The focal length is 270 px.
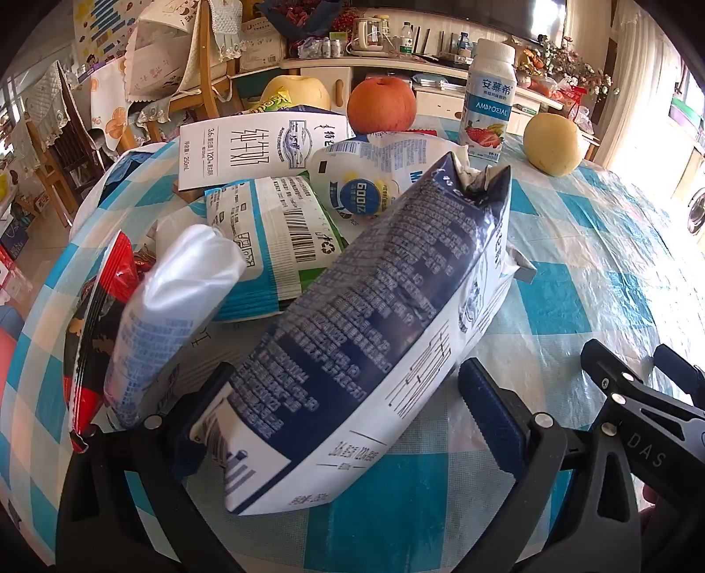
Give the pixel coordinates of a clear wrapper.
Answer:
(176, 308)

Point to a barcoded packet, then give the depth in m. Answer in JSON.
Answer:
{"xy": [282, 238], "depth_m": 0.106}

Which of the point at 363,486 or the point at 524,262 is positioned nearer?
the point at 363,486

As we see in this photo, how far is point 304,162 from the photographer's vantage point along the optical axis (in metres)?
0.180

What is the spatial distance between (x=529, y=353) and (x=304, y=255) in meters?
0.123

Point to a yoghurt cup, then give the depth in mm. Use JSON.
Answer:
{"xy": [357, 185], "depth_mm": 140}

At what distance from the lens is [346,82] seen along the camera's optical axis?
1012 millimetres

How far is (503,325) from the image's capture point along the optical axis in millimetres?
127

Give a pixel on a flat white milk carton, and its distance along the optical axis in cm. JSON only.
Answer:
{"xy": [247, 146], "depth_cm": 16.6}

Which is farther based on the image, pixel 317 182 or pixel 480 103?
pixel 480 103

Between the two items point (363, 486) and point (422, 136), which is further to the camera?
point (422, 136)

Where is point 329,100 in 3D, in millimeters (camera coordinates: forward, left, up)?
(240, 20, 201)

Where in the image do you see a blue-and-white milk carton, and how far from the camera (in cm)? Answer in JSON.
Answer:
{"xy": [375, 318], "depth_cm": 5.3}

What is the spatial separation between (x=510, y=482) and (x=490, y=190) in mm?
119

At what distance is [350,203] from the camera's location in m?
0.145

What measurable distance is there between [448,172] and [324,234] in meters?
0.058

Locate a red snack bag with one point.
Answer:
[102, 334]

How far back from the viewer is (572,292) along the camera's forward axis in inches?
5.44

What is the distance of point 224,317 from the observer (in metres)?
0.101

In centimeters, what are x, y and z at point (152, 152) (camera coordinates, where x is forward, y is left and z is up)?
(30.5, 31.0, 21.4)

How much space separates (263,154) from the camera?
17.1 centimetres

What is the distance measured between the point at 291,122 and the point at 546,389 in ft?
0.763

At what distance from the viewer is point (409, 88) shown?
0.228m
